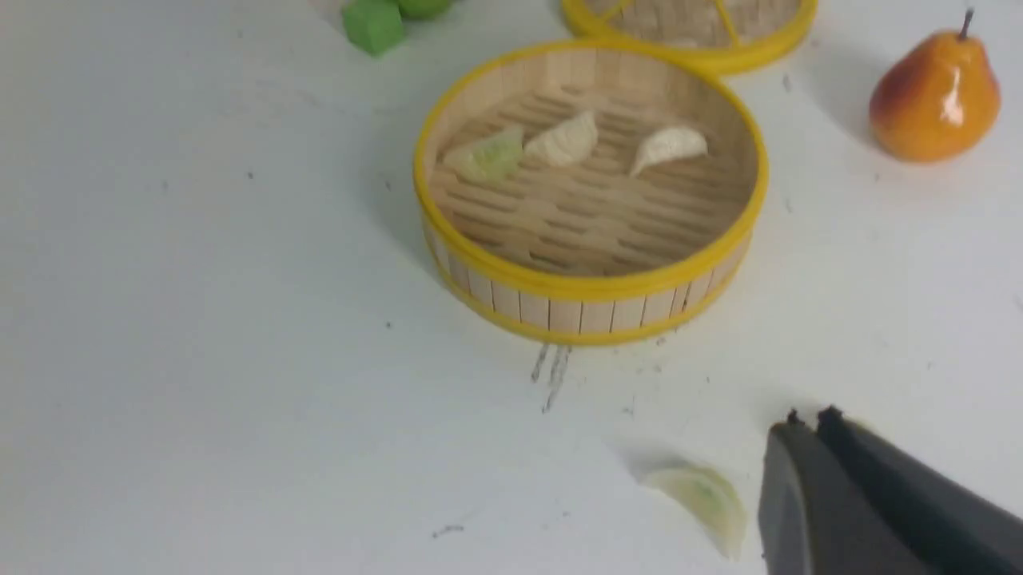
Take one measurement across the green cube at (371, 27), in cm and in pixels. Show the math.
Physical size ≈ 4.8 cm
Endpoints: (344, 27), (402, 27)
Size in pixels = 402 - 344 = 58 px
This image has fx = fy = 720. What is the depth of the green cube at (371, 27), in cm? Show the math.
Depth = focal length · physical size / size in pixels = 720 · 4.8 / 58 = 59.6 cm
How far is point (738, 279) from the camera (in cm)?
46.8
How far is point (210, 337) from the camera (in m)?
0.459
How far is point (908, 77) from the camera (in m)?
0.484
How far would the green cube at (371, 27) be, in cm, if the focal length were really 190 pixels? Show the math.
Depth = focal length · physical size / size in pixels = 190 · 4.8 / 58 = 15.7 cm
